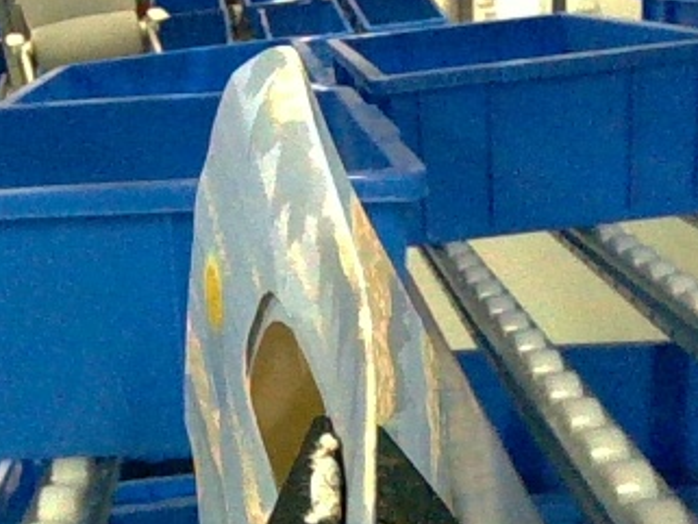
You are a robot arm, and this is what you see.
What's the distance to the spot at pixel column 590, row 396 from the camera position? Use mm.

About 581 millimetres from the camera.

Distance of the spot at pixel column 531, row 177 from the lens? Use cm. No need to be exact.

Maybe 85 centimetres.

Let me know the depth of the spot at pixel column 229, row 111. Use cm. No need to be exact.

Roughly 15 centimetres.

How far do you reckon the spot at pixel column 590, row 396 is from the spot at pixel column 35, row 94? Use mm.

Roughly 766 millimetres.

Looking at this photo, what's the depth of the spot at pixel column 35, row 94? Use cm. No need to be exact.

That's 104 centimetres.

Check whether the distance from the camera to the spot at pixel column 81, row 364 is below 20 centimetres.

No.

